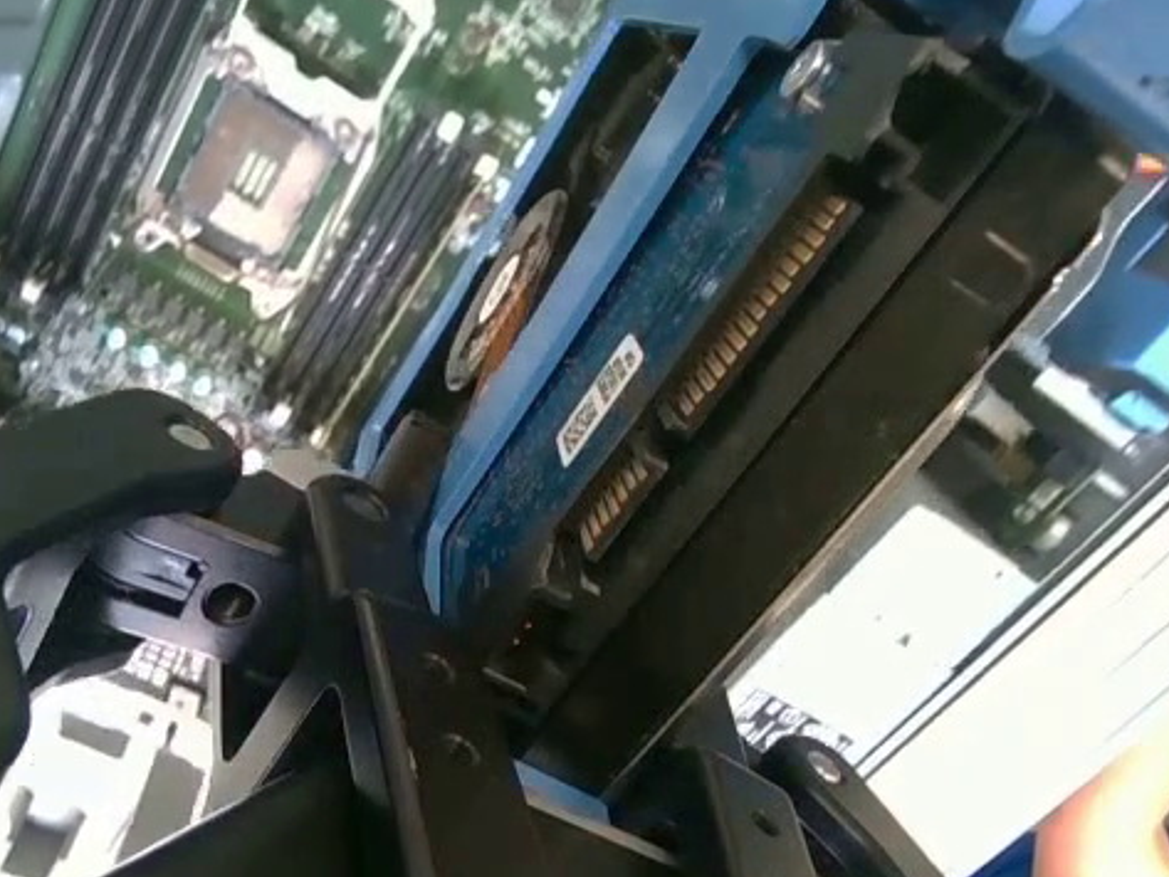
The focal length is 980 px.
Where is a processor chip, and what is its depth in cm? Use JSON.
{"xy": [258, 171], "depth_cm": 40.9}
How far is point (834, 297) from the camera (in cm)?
8.9
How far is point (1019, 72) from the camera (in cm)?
7.9
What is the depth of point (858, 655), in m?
0.357
